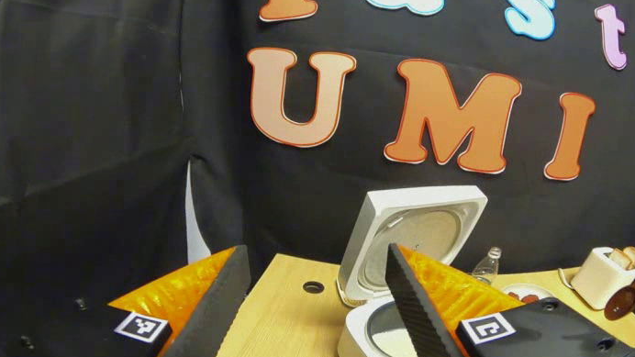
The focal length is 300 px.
Q: The point at (294, 90): less than 1000 mm from camera? Write 1 for yes and 0 for no.
A: 1
Q: The point at (372, 278): less than 1000 mm from camera? Write 1 for yes and 0 for no.
A: 1
Q: The point at (276, 89): less than 2000 mm from camera? Write 1 for yes and 0 for no.
A: 1
Q: The point at (353, 39): less than 300 mm from camera? Write 1 for yes and 0 for no.
A: 0
Q: The point at (115, 169): less than 300 mm from camera? Write 1 for yes and 0 for no.
A: 0
Q: The point at (317, 233): less than 500 mm from camera? Write 1 for yes and 0 for no.
A: 0
